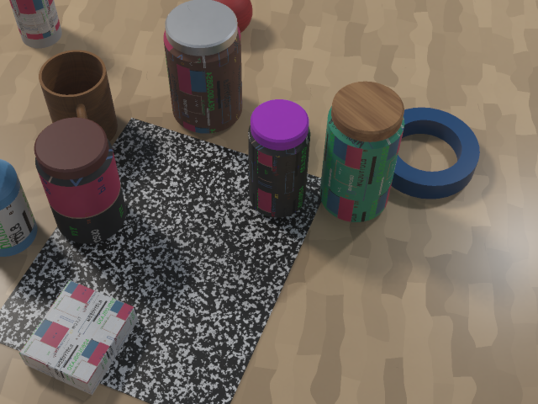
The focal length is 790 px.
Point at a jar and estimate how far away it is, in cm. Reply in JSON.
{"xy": [361, 151], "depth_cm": 74.6}
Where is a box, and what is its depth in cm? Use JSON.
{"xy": [80, 337], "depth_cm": 73.3}
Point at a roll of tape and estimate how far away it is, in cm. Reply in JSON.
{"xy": [452, 136], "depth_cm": 90.2}
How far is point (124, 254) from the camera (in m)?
0.820
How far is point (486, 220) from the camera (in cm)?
85.2
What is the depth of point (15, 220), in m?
0.784
